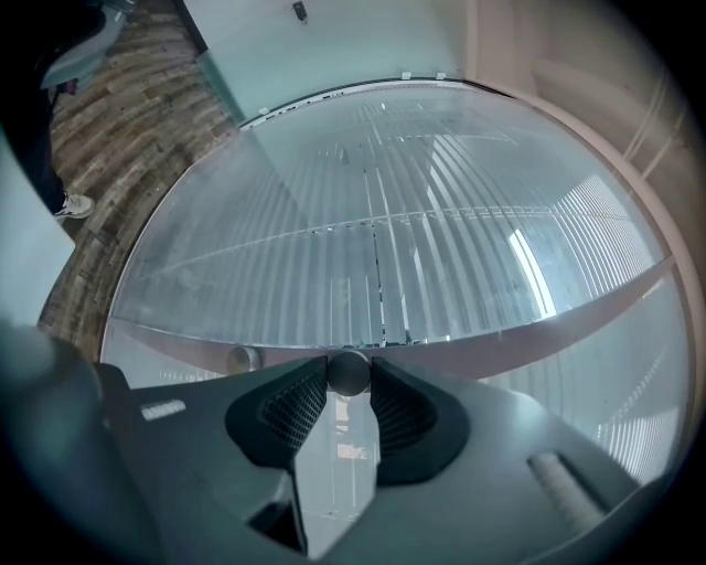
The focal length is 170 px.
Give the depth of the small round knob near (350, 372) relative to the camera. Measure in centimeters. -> 11 centimeters
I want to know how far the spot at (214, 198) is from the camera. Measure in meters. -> 0.36 meters
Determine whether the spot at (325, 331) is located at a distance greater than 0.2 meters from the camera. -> nope
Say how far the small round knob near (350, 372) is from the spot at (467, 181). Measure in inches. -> 12 inches
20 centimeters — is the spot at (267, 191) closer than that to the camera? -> nope
